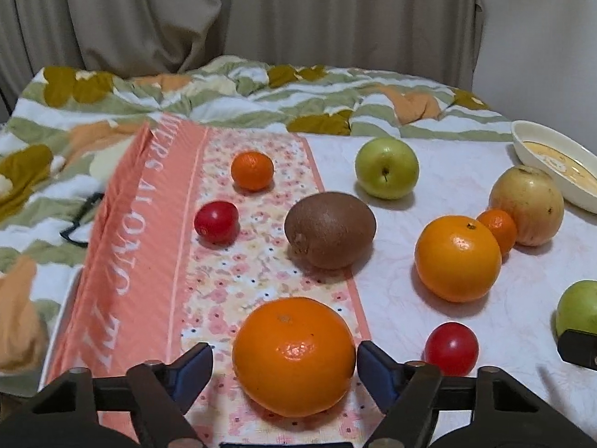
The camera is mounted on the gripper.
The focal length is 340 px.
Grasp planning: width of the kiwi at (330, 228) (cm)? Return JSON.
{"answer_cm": 5.4}

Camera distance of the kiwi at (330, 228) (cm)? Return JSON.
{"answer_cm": 20.4}

